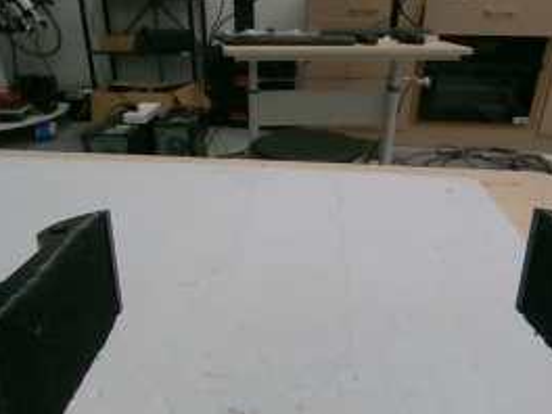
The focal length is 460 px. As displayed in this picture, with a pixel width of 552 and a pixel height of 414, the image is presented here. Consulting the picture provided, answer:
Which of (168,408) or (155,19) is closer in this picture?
(168,408)

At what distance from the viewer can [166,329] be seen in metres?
0.23

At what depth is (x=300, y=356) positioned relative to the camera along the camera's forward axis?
210 millimetres

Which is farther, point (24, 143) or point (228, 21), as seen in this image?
point (228, 21)

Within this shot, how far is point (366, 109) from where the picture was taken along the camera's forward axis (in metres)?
1.94

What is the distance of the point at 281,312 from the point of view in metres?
0.24

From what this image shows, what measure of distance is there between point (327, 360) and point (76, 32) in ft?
11.38

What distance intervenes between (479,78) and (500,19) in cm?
31.8

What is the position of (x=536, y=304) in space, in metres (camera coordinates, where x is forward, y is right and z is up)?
(0.097, 0.055, -0.021)

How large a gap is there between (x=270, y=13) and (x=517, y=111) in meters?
1.60

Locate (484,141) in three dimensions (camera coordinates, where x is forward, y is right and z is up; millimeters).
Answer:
(2602, 1183, 375)

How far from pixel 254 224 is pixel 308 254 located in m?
0.06

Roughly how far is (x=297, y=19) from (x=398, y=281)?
292.5 cm

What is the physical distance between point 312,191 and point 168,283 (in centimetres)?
16.5

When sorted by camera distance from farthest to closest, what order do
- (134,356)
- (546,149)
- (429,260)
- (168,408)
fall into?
(546,149), (429,260), (134,356), (168,408)

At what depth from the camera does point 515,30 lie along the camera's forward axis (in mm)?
2281

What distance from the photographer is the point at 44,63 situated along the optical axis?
3213 millimetres

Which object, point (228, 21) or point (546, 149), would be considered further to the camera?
point (228, 21)

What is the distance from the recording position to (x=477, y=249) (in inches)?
11.75

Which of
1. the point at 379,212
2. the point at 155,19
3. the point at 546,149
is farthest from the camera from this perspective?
the point at 155,19

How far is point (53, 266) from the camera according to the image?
7.0cm

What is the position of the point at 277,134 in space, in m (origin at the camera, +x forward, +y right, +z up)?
(1.353, 0.002, 0.214)

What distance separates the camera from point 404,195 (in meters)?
0.38
